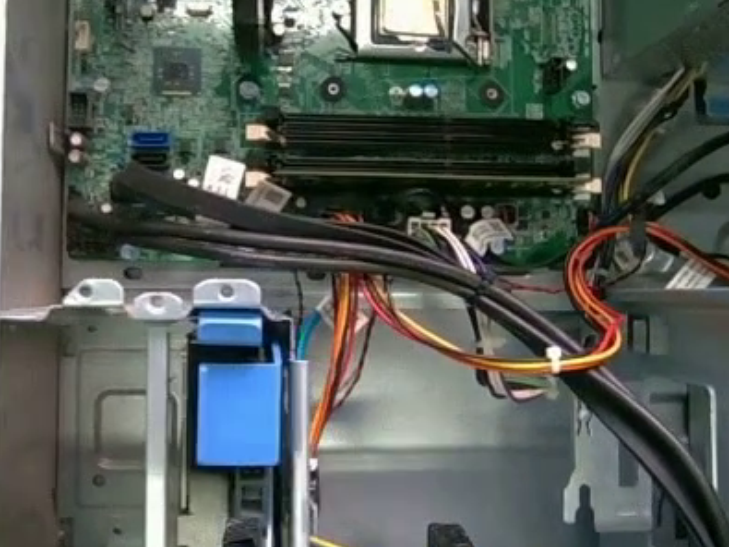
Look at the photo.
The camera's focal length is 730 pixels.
Please compute the straight-line distance between pixel (676, 2) and the thin metal bay wall located at (299, 494). Report lengths in centimetres. 24.7
which is deeper pixel (676, 2) or the thin metal bay wall located at (299, 494) pixel (676, 2)
What depth would a depth sensor at the camera report for pixel (628, 182) in centimetres? 34.9
Tell me which of pixel (83, 255) and pixel (318, 243) sits nearer to the lens. pixel (318, 243)
Let me know the depth of pixel (506, 255). Report lengths in centimetres. 34.5
How far does the camera sit from pixel (724, 292) in centimetres? 25.4
Distance of pixel (728, 468) from the lens in centimetres? 25.7
